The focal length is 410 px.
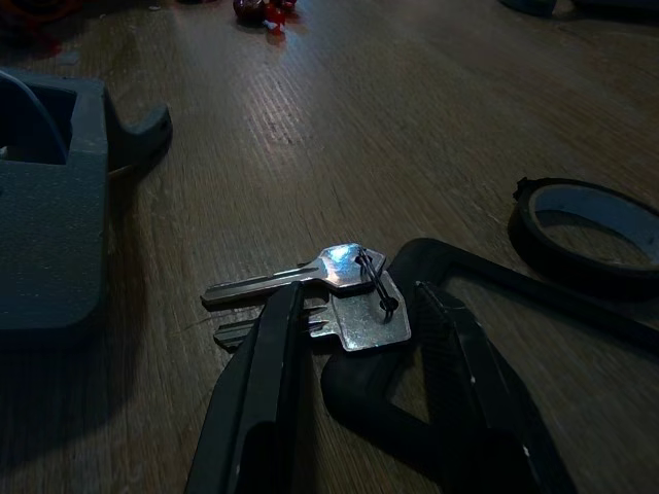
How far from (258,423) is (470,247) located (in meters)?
0.10

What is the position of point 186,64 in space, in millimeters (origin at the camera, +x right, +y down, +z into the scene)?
(-80, -102, 233)

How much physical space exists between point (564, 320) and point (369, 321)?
5.9 cm

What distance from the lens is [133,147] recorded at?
0.16 metres

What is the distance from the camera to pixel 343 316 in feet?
0.36

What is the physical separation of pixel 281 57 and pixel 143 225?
14.8 centimetres

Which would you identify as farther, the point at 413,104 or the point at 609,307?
the point at 413,104

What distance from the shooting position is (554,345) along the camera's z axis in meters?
0.11

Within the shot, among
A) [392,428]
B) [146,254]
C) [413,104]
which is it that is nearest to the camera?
[392,428]

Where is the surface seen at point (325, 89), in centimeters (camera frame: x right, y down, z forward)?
(-0.2, -8.1, 21.5)

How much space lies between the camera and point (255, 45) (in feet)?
0.83

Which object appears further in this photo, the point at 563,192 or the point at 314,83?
the point at 314,83

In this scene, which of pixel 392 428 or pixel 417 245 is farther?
pixel 417 245

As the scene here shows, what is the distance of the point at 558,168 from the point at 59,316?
179 mm

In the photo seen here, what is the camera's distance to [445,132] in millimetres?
188

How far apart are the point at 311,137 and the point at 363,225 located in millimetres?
60

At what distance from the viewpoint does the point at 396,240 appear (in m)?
0.14

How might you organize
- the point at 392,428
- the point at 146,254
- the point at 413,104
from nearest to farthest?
1. the point at 392,428
2. the point at 146,254
3. the point at 413,104

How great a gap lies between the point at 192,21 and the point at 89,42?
0.07 m

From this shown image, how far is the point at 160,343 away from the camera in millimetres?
109

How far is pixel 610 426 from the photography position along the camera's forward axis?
0.10 meters

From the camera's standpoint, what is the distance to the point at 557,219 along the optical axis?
0.492 ft

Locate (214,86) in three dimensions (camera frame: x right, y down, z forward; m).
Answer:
(-0.059, -0.082, 0.214)
